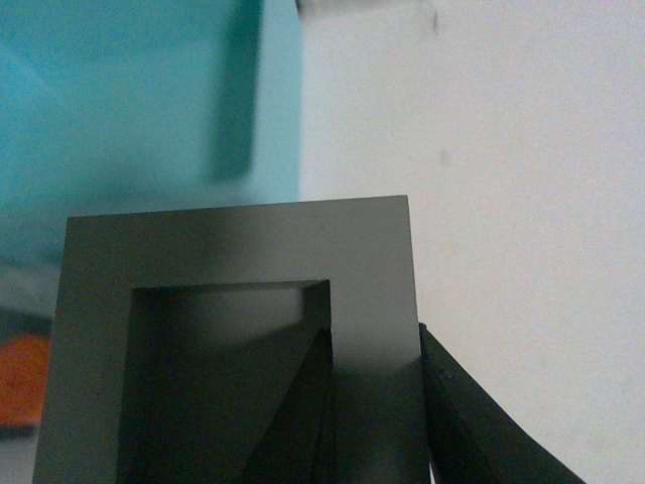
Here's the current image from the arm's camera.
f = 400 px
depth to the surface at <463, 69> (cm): 34
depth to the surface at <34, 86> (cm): 42
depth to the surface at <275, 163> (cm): 25
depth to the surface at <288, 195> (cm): 28
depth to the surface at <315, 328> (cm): 11
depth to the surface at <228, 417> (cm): 10
